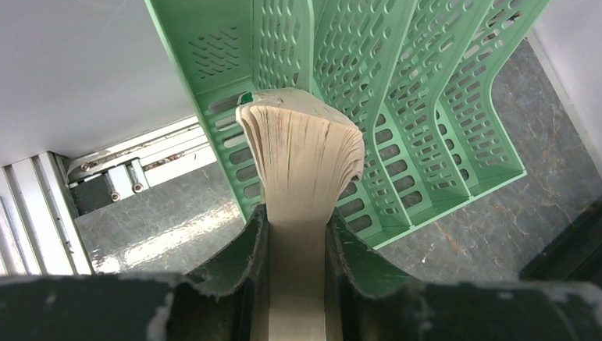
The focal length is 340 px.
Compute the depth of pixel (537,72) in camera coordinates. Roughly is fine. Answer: 52 centimeters
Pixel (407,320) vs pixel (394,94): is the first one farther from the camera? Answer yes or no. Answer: no
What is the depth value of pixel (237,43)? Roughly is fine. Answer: 35 centimeters
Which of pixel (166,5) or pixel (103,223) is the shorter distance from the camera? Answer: pixel (166,5)
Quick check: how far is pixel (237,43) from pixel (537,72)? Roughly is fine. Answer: 47 centimeters
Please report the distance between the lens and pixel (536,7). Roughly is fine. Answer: 30 centimeters
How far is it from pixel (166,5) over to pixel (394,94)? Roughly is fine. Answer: 30 centimeters
